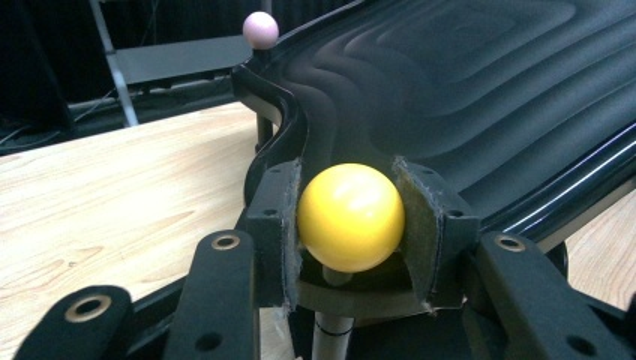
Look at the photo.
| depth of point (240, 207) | 29 centimeters |
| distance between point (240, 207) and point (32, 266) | 15 centimeters |
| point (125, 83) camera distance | 142 centimeters |
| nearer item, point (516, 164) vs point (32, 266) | Point (516, 164) |
